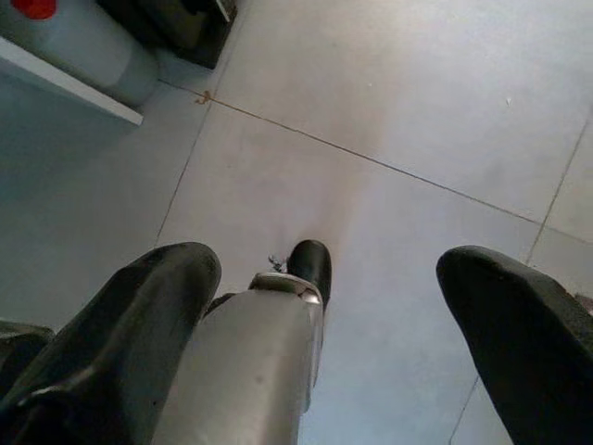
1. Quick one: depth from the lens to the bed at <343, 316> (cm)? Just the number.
No bed in view.
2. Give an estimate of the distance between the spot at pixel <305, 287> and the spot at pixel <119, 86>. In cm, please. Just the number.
45.6
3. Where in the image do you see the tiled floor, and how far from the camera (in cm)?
<388, 111>, 61.8 cm
